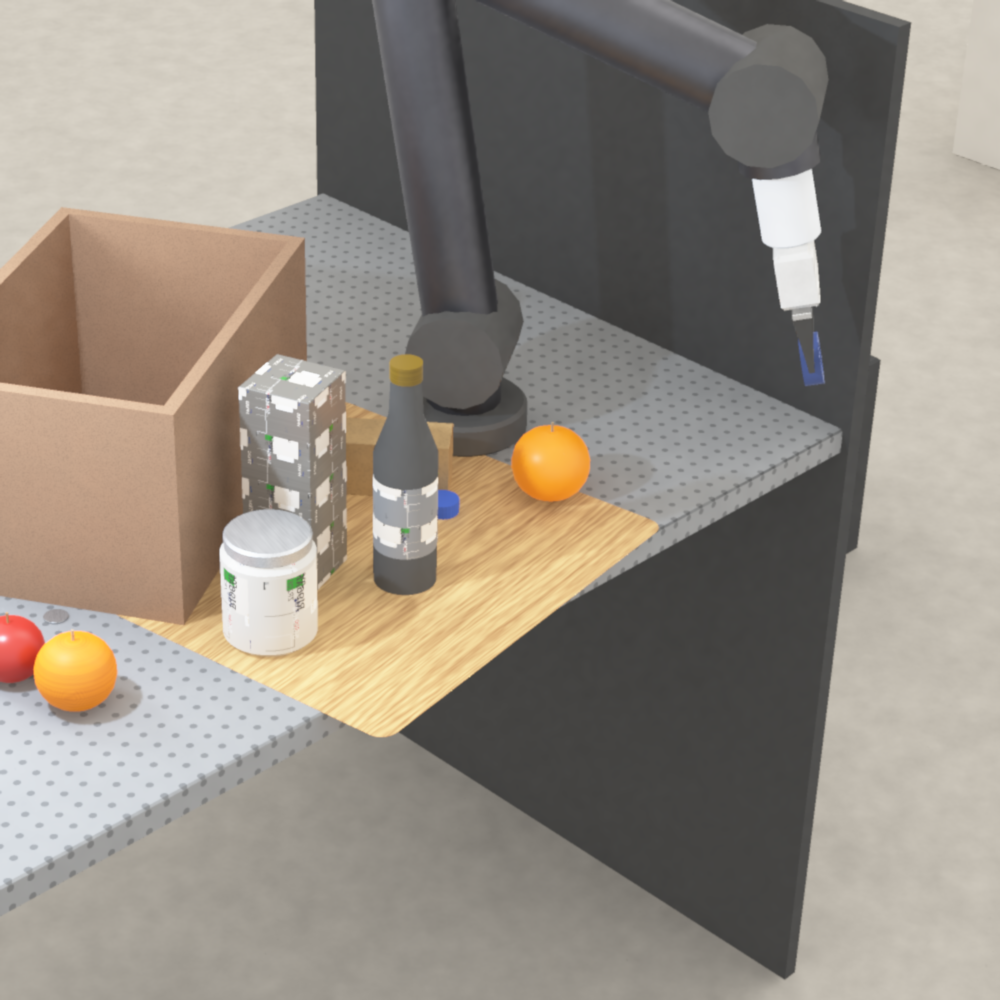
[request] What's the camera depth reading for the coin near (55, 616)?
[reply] About 2.14m.
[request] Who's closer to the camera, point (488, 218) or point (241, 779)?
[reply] Point (241, 779).
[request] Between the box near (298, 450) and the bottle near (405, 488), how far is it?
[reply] About 0.10m.
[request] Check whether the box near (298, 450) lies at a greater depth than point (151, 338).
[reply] No.
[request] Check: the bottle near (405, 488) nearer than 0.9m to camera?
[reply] No.
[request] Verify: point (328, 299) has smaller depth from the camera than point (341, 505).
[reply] No.
